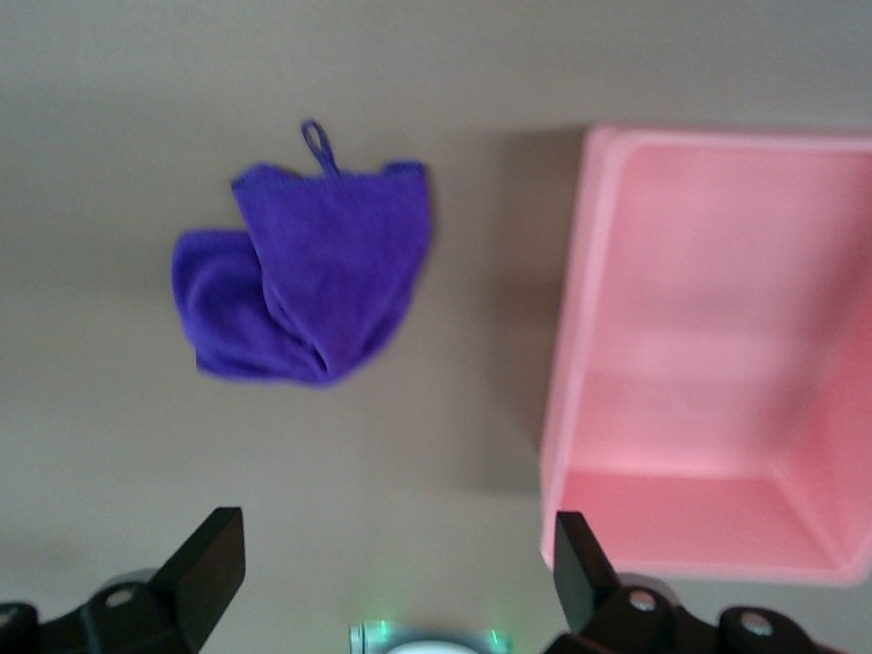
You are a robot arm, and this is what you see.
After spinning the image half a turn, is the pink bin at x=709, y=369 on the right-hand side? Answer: no
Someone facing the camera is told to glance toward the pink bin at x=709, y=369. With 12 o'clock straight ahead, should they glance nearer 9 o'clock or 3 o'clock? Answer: 9 o'clock
